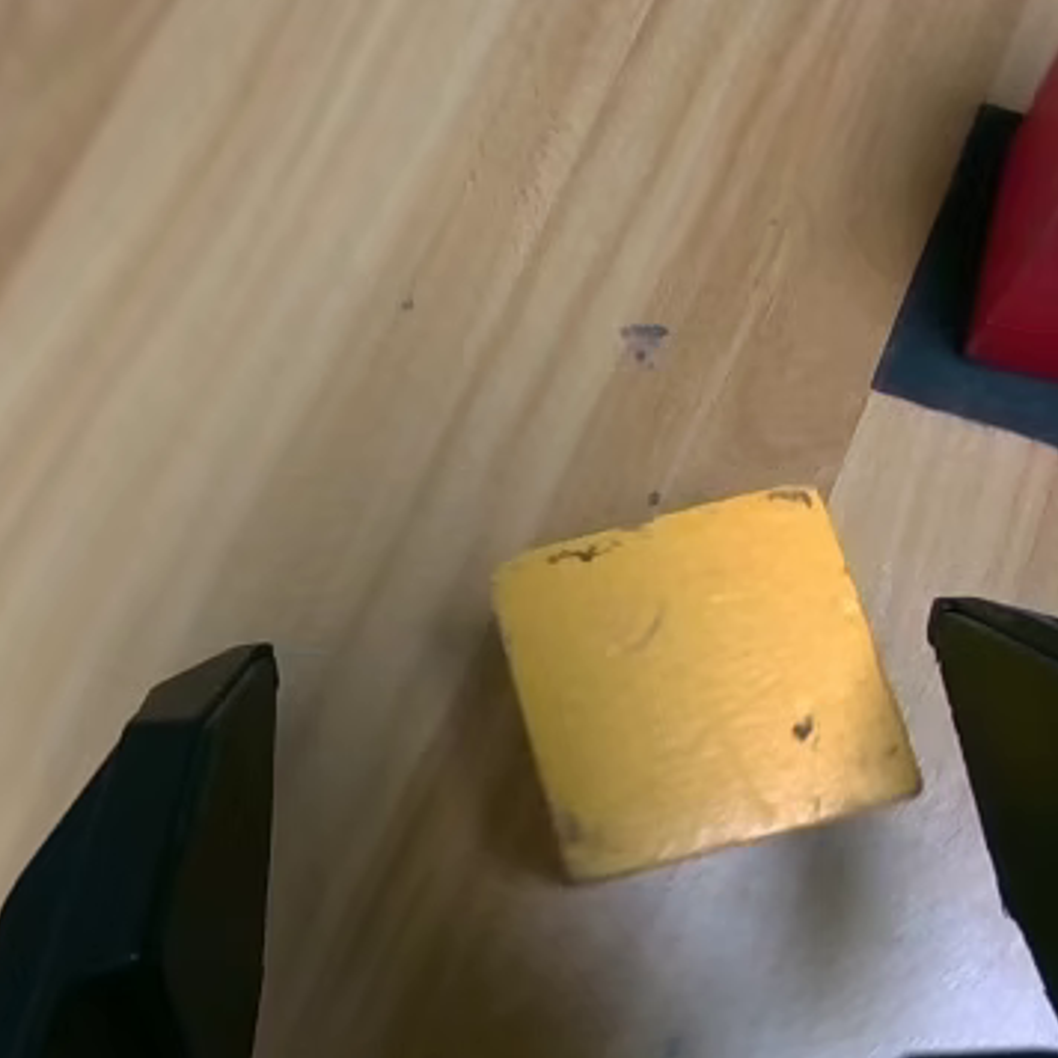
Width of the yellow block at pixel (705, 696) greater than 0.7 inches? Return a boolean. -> True
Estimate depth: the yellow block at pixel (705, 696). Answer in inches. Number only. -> 5
